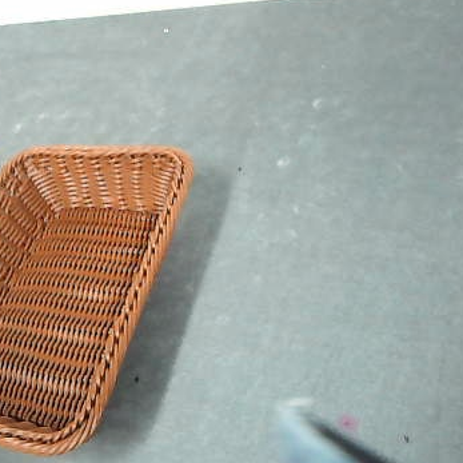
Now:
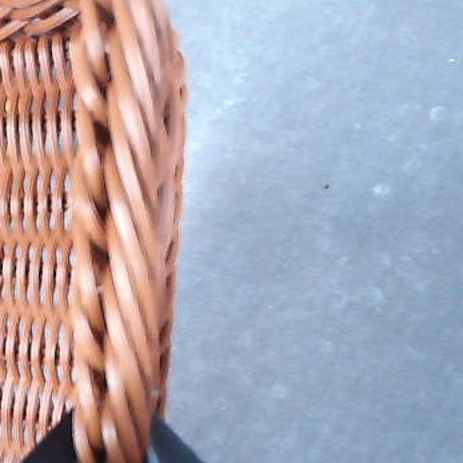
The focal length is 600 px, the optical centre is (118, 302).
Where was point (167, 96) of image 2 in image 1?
moved
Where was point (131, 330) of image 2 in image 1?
moved
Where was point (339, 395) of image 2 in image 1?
[272, 313]
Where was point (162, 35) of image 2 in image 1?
moved
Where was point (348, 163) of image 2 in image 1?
[255, 149]
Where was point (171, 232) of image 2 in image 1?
moved
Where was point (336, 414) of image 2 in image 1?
[272, 327]
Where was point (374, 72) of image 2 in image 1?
[265, 87]
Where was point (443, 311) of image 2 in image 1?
[347, 234]
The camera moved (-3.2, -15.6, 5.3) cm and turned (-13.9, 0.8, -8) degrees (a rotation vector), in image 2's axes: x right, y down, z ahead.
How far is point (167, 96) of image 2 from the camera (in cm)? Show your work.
Same point in image 1: it moved, so can't triangulate
Depth by eye ≈ 10.9 cm
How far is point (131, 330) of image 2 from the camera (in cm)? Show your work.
Same point in image 1: it moved, so can't triangulate
Depth by eye ≈ 10.3 cm
